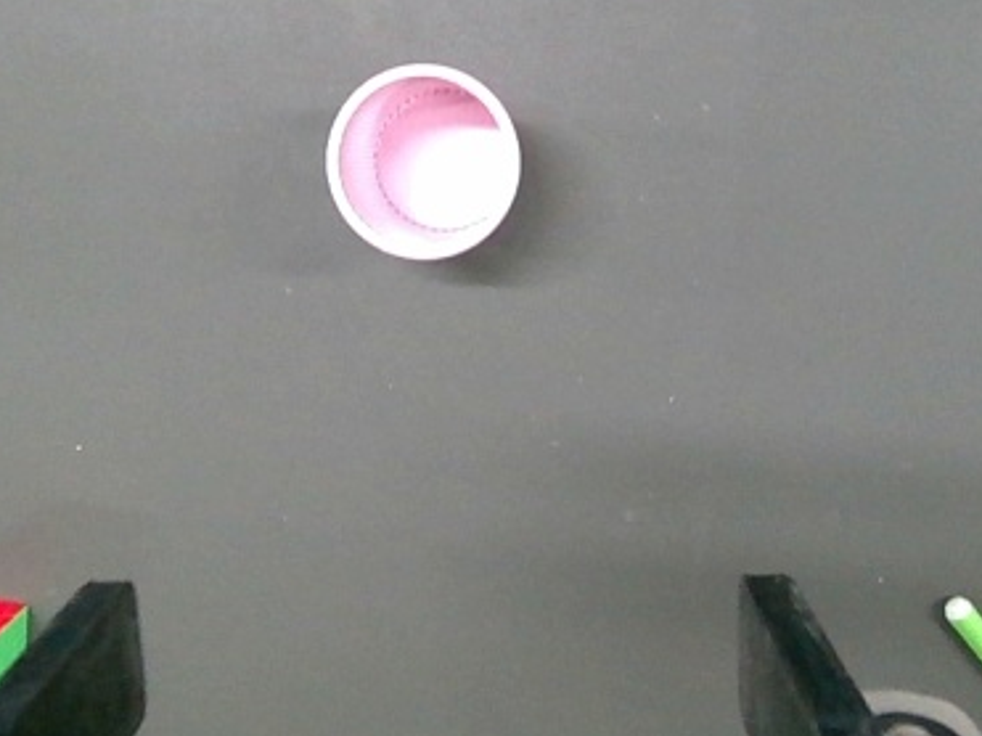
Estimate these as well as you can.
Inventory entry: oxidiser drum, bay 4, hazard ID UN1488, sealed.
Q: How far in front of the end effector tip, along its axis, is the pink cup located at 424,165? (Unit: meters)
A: Something like 0.406 m.
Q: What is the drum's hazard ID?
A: UN1488
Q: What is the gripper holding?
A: Nothing
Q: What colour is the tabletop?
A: Dark grey
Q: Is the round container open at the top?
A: Yes, its open top faces the camera.
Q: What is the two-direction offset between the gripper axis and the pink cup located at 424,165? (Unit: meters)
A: Approximately 0.036 m to the left and 0.077 m up.
